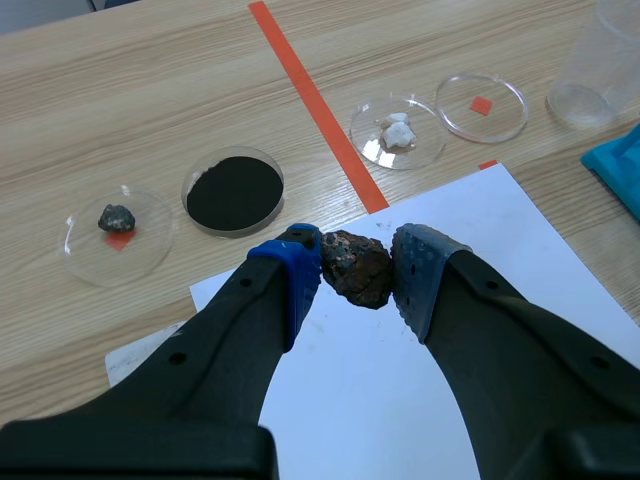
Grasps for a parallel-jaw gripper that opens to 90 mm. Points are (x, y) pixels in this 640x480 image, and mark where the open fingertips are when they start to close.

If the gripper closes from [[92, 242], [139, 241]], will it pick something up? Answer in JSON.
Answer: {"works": false, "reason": "slips"}

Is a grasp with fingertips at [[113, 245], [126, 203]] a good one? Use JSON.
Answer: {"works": true}

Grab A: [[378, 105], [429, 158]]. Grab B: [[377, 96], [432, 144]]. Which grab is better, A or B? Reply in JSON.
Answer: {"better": "A", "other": "slips"}

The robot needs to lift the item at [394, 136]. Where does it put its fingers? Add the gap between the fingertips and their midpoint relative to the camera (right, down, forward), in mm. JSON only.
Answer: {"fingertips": [[368, 139], [425, 135]], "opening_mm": 54, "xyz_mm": [69, -103, 369]}

